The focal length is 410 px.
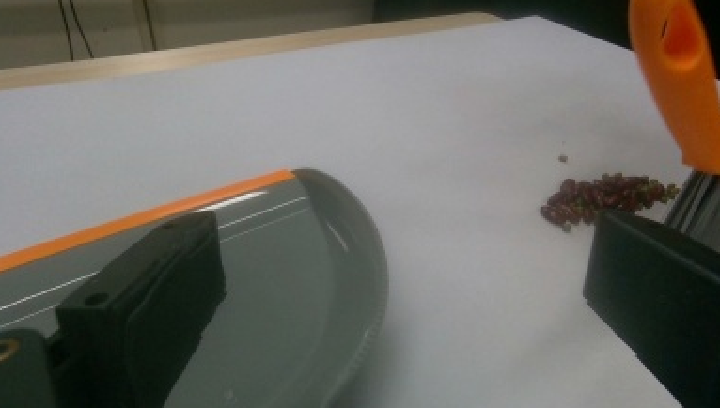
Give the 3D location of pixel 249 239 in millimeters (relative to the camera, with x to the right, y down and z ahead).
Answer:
(-57, 18, 209)

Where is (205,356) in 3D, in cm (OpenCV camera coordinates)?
(-6.0, 5.9, 15.9)

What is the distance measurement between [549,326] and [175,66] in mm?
387

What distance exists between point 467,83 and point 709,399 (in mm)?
370

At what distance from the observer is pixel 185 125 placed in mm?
290

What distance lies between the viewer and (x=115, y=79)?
0.329 metres

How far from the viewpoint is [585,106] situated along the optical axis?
0.386 metres

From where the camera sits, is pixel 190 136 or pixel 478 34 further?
pixel 478 34

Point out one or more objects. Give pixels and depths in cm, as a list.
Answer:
- dustpan (284, 258): 20.3 cm

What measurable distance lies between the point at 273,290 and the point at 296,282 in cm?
1.1

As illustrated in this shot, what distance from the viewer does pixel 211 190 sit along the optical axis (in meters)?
0.237

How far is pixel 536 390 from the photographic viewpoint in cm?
16.5

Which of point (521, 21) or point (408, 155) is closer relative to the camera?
point (408, 155)

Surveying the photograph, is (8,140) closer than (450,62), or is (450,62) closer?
(8,140)

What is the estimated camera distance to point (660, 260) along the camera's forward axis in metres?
0.073

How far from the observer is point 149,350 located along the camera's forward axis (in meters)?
0.065

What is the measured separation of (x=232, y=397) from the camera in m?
0.150

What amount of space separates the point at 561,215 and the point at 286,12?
1.491 meters
